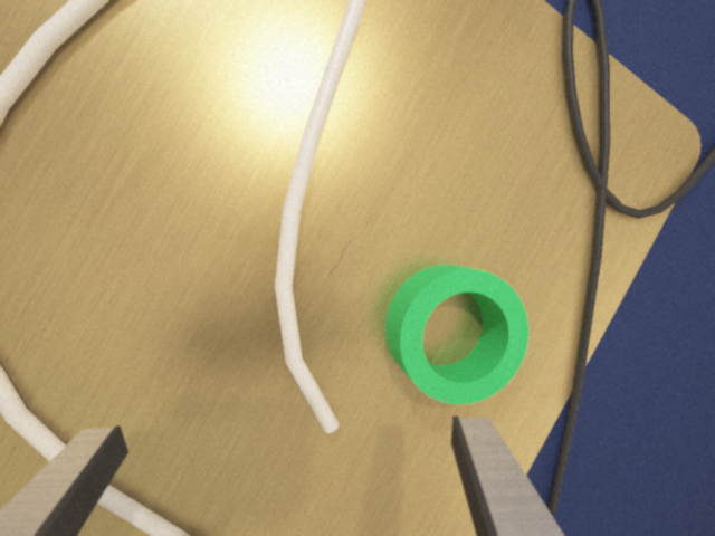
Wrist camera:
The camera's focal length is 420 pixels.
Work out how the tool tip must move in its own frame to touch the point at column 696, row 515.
right by 17.7 centimetres; down by 11.2 centimetres; forward by 6.0 centimetres

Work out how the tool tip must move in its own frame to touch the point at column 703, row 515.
right by 18.1 centimetres; down by 11.3 centimetres; forward by 6.1 centimetres

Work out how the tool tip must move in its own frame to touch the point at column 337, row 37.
right by 1.0 centimetres; up by 9.0 centimetres; forward by 8.5 centimetres

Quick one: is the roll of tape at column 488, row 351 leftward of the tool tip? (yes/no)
no

